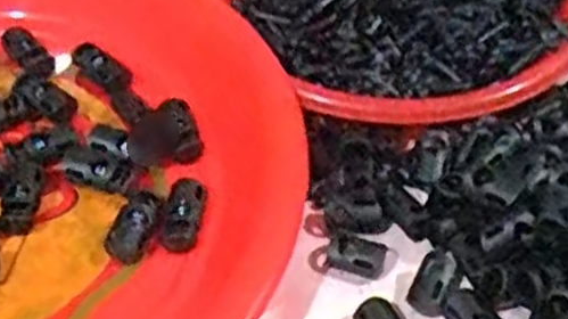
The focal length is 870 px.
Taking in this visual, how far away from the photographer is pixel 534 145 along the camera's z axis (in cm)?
30.9

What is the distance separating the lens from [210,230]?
30.1 cm

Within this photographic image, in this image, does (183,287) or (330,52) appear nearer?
(183,287)

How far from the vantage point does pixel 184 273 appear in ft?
0.956

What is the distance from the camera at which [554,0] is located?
1.189ft

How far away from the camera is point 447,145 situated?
0.315 m

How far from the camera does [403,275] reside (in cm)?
30.0

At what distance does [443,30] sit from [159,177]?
0.126 meters

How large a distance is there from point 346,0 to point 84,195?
5.21 inches

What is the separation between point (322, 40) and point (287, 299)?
0.379 feet

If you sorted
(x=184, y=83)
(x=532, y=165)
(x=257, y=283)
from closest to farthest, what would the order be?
(x=257, y=283), (x=532, y=165), (x=184, y=83)

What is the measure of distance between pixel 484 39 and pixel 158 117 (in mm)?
131

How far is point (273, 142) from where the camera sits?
308 millimetres

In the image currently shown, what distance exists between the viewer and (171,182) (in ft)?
1.042

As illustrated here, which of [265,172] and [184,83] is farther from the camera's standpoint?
[184,83]

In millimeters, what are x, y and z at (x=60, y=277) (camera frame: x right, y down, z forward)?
(-76, 40, 294)

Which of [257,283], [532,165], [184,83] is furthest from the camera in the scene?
[184,83]

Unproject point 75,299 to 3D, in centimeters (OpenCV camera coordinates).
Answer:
(-7.0, 4.7, 28.8)

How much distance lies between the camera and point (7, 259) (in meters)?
0.296

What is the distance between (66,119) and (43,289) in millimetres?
72

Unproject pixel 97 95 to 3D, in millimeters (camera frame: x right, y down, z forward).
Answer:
(-75, -26, 355)
